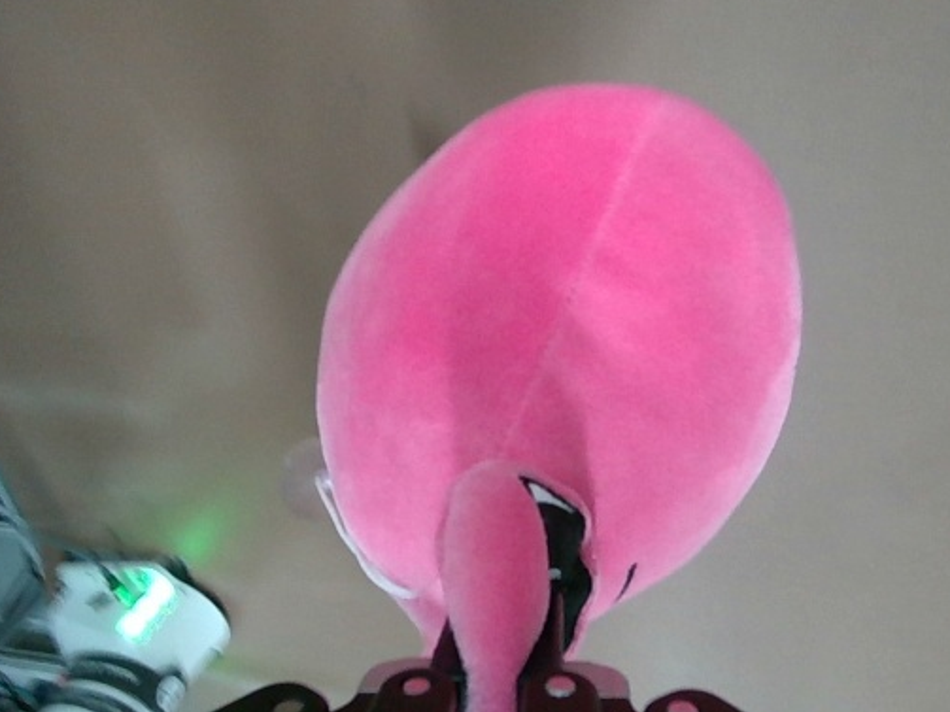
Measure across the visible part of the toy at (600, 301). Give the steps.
Real span ≈ 15.3 cm
Edge pixels: (384, 590), (730, 129)
Span in the image = √((730 − 384)² + (590 − 129)²) = 576 px
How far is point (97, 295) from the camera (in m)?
0.66
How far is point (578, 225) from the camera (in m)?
0.18
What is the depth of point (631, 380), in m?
0.17
